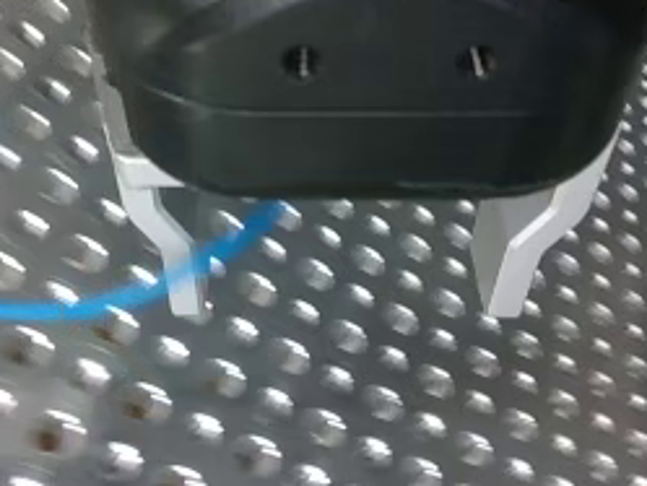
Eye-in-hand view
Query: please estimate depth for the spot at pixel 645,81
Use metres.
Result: Approximately 0.377 m
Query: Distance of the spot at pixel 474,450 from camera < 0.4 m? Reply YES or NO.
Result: YES
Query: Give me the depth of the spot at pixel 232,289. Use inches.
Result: Approximately 7.8 in
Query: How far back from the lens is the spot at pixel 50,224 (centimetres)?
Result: Approximately 18.3 cm
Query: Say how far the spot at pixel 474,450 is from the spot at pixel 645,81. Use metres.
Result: Approximately 0.240 m
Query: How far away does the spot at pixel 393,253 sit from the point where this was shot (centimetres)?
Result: Approximately 23.3 cm
